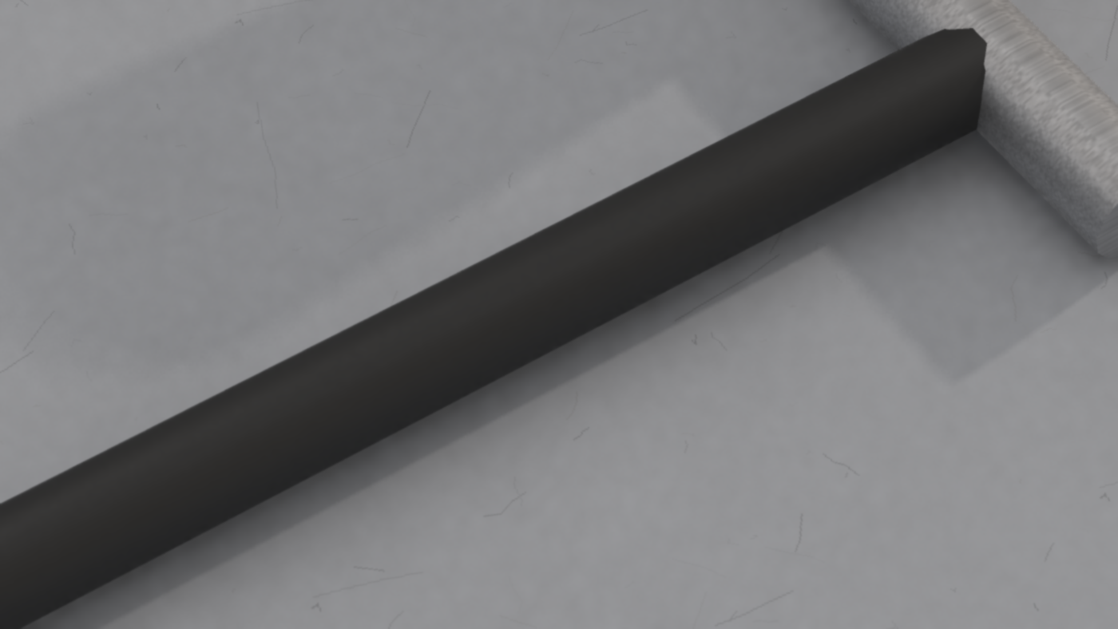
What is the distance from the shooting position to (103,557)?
23.38 inches

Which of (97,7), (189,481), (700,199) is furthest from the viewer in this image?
(97,7)

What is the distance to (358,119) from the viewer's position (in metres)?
0.690

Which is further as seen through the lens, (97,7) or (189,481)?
(97,7)

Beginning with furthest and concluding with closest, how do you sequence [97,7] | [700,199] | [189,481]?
[97,7]
[700,199]
[189,481]

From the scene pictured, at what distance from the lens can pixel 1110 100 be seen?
2.168ft

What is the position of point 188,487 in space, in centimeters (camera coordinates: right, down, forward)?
(-7.6, 3.6, 59.9)

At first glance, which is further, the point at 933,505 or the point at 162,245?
the point at 162,245

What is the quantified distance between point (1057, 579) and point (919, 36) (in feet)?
0.463

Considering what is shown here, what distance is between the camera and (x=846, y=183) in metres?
0.659

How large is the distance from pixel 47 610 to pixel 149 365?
72 mm

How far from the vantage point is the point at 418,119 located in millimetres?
690

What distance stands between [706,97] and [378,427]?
13.0 centimetres

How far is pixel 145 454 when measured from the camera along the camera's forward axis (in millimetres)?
600

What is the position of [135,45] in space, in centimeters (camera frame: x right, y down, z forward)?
(-10.3, -6.5, 70.5)

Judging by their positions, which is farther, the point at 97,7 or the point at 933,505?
the point at 97,7

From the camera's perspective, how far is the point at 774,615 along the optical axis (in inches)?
23.84

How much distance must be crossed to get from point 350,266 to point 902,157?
0.421 feet

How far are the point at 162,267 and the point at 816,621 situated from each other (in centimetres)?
17.2

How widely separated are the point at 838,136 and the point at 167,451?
0.552ft

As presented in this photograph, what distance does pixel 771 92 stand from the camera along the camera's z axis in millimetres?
695

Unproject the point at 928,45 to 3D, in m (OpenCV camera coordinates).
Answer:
(0.085, -0.062, 0.671)

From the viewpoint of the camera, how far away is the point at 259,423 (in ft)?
1.987
